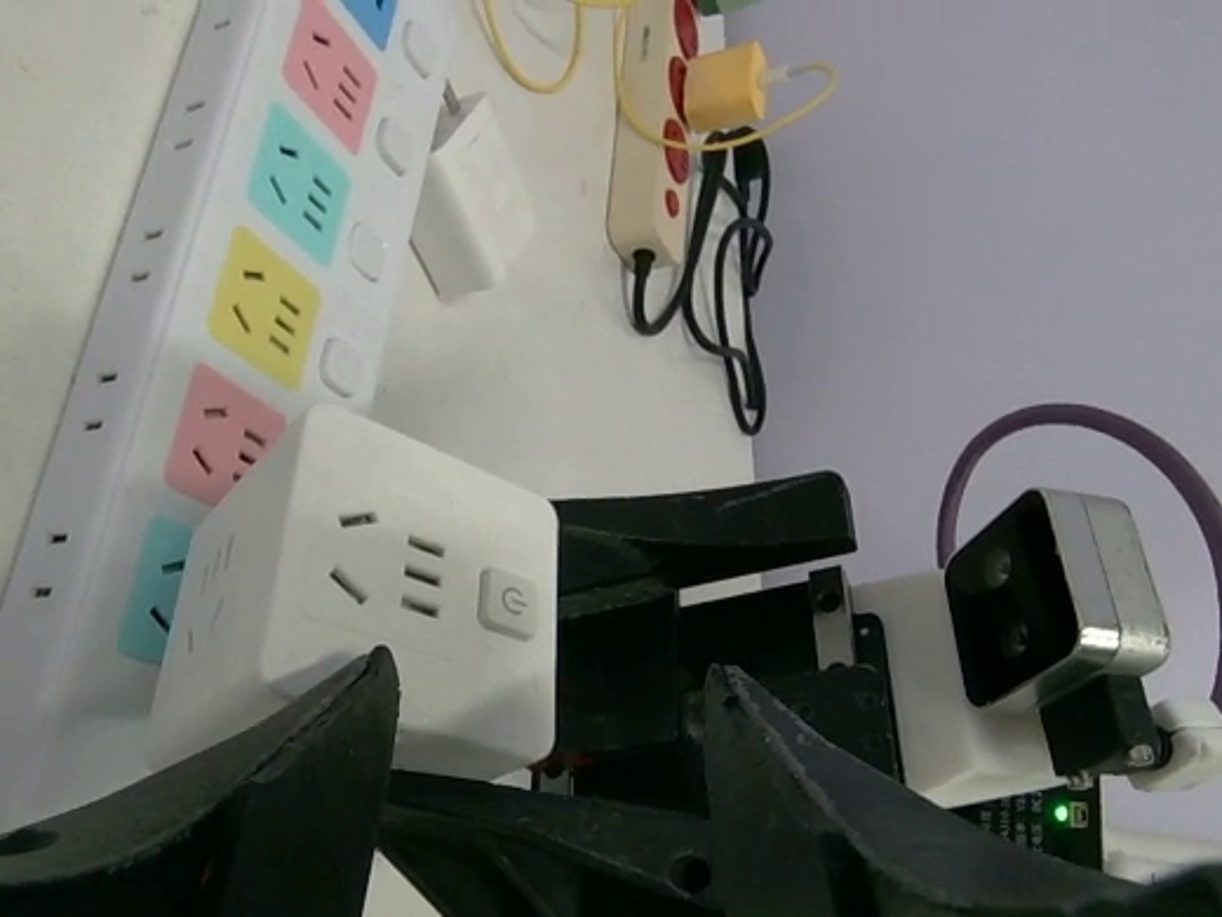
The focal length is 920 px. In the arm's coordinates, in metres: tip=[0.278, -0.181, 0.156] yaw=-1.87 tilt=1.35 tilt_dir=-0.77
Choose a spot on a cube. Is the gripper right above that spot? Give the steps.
Cube: pixel (365, 600)
Going straight down, the gripper lands at: (428, 681)
Offset right in the image ≈ -0.009 m
Offset up in the image ≈ 0.013 m
Image right, in the arm's axes = (cos(yaw), sin(yaw)) = (cos(-1.87), sin(-1.87)) = (-0.295, -0.956)
Image up, in the arm's axes = (-sin(yaw), cos(yaw)) = (0.956, -0.295)
Move = offset right × image right + offset up × image up = -0.009 × (-0.295, -0.956) + 0.013 × (0.956, -0.295) = (0.015, 0.005) m
Target = tip + move = (0.278, -0.181) + (0.015, 0.005) = (0.293, -0.176) m
Distance to move = √(0.015² + 0.005²) = 0.016 m
Lined up (within 0.02 m)? 0.016 < 0.02, so yes
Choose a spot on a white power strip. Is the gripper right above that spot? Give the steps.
White power strip: pixel (236, 259)
Going straight down, the gripper lands at: (428, 681)
Offset right in the image ≈ 0.027 m, ignoring height (the point only appears left of the landing spot because of the viewpoint)
Offset up in the image ≈ 0.113 m
Image right, in the arm's axes = (cos(yaw), sin(yaw)) = (cos(-1.87), sin(-1.87)) = (-0.295, -0.956)
Image up, in the arm's axes = (-sin(yaw), cos(yaw)) = (0.956, -0.295)
Move = offset right × image right + offset up × image up = 0.027 × (-0.295, -0.956) + 0.113 × (0.956, -0.295) = (0.100, -0.059) m
Target = tip + move = (0.278, -0.181) + (0.100, -0.059) = (0.378, -0.240) m
Distance to move = √(0.100² + (-0.059)²) = 0.116 m
Lined up (within 0.02 m)? 0.116 ≥ 0.02, so no
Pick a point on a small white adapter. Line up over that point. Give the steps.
Small white adapter: pixel (471, 217)
Going straight down, the gripper lands at: (428, 681)
Offset right in the image ≈ 0.130 m
Offset up in the image ≈ 0.180 m
Image right, in the arm's axes = (cos(yaw), sin(yaw)) = (cos(-1.87), sin(-1.87)) = (-0.295, -0.956)
Image up, in the arm's axes = (-sin(yaw), cos(yaw)) = (0.956, -0.295)
Move = offset right × image right + offset up × image up = 0.130 × (-0.295, -0.956) + 0.180 × (0.956, -0.295) = (0.134, -0.177) m
Target = tip + move = (0.278, -0.181) + (0.134, -0.177) = (0.412, -0.358) m
Distance to move = √(0.134² + (-0.177)²) = 0.222 m
Lined up before the move (within 0.02 m)? 0.222 ≥ 0.02, so no
